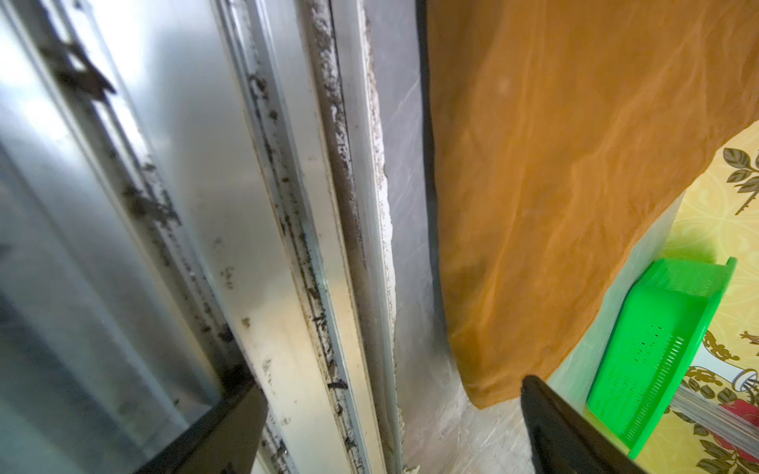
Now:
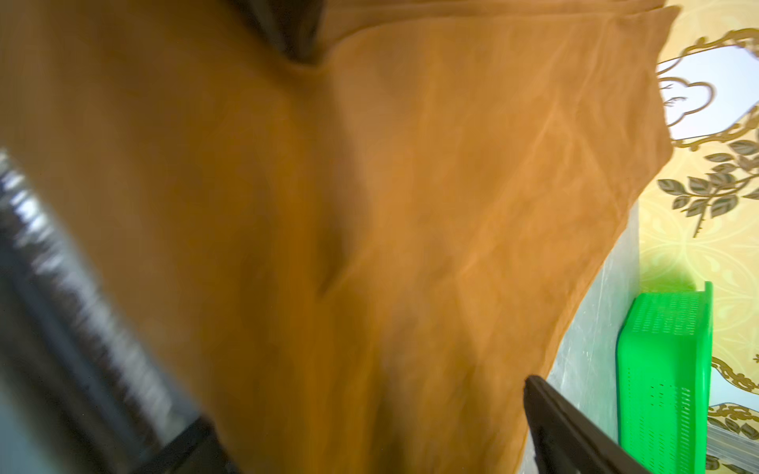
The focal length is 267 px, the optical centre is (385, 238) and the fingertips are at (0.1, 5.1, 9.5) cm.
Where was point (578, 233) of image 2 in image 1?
[672, 160]
